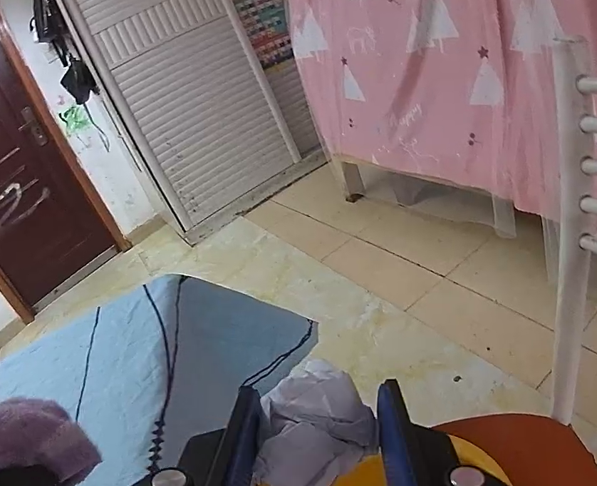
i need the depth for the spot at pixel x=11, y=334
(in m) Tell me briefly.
The spot at pixel x=11, y=334 sits about 2.4 m away.
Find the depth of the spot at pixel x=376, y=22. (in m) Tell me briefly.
I'd estimate 1.3 m.
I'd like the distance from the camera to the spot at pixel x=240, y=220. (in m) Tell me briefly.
2.3 m from the camera.
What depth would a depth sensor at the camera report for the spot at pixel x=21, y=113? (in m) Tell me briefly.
That's 2.2 m.
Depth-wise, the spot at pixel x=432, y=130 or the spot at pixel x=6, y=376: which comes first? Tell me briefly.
The spot at pixel x=6, y=376, by the look of it.
